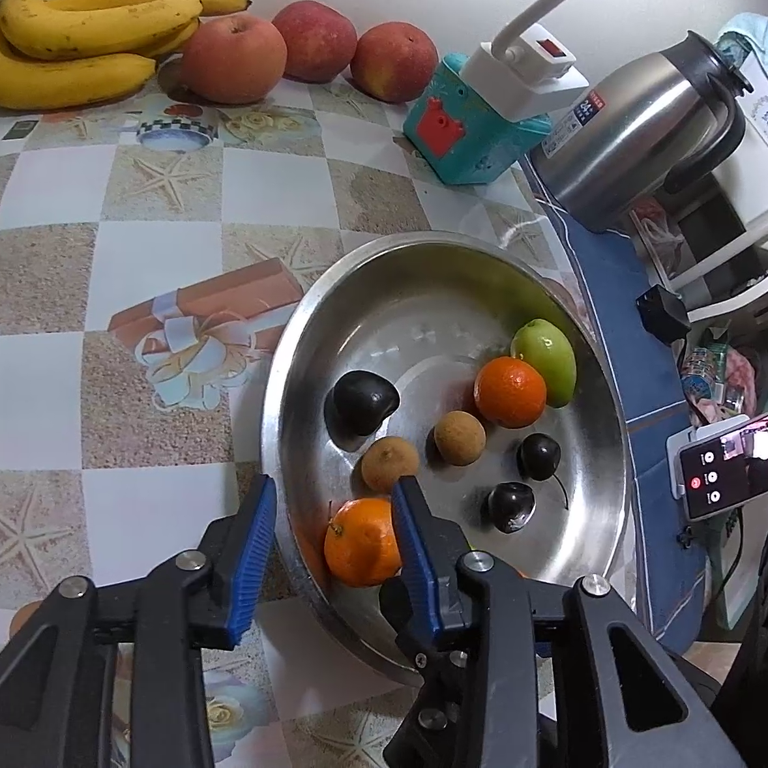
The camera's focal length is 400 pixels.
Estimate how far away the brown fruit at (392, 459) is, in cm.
17.0
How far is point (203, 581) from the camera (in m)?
0.073
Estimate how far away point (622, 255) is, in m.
0.362
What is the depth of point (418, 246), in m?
0.191
